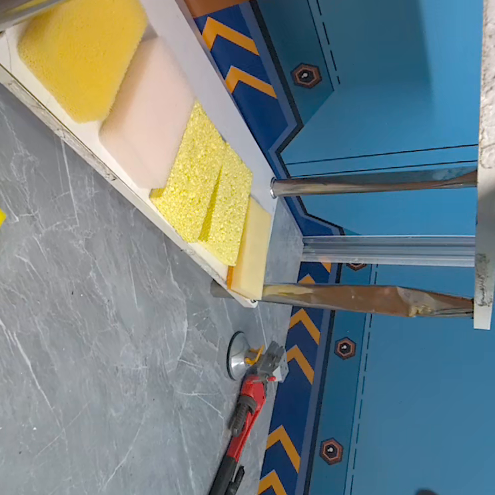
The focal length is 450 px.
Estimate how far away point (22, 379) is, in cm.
39.5
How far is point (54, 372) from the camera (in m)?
0.424
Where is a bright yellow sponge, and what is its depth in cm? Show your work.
Pixel: (182, 199)
Endpoints: (172, 225), (206, 115)
Size in pixels = √((206 − 172)² + (225 − 115)²) = 115 px
Physical size ≈ 12.3 cm
Distance = focal length × physical size / size in pixels = 450 × 12.3 / 115 = 48.1 cm
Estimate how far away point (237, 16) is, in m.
0.626
